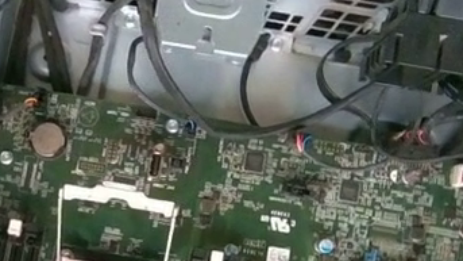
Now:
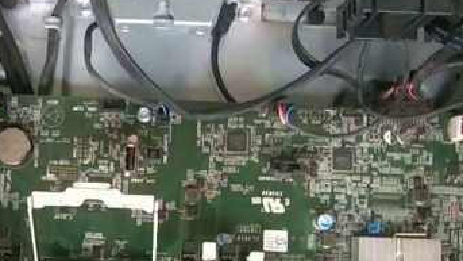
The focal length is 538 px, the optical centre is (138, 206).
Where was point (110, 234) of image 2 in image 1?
[127, 232]
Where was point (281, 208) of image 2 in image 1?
[287, 228]
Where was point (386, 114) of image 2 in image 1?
[395, 154]
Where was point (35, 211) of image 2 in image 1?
[65, 202]
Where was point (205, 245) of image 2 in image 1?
[214, 253]
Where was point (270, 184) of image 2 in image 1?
[280, 205]
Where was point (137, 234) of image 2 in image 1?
[151, 235]
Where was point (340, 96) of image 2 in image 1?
[355, 132]
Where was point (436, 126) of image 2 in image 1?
[440, 171]
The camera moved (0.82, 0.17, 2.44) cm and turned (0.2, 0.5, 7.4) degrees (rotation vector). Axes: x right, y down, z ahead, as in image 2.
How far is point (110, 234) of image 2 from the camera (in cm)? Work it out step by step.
Match in image 1: (127, 232)
Lens distortion: small
Corrected for the turn = (127, 232) rotated by (-0.2, -0.5, -7.4) degrees = (126, 235)
Parallax in x = 126 − 110 = 16 px
Pixels from centre = 126 − 138 = -12 px
Depth = (focal length × move right − pixels from centre × move ahead) ÷ parallax = (538 × 0.82 − (-12) × 2.44) ÷ 16 = (441.16 − (-29.28)) ÷ 16 = 470.44 ÷ 16 = 29.4 cm
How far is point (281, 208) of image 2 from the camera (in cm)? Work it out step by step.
Match in image 1: (287, 228)
Lens distortion: small
Corrected for the turn = (287, 228) rotated by (-0.2, -0.5, -7.4) degrees = (284, 211)
Parallax in x = 284 − 281 = 3 px, too small to triangulate
Depth ≈ 29.1 cm
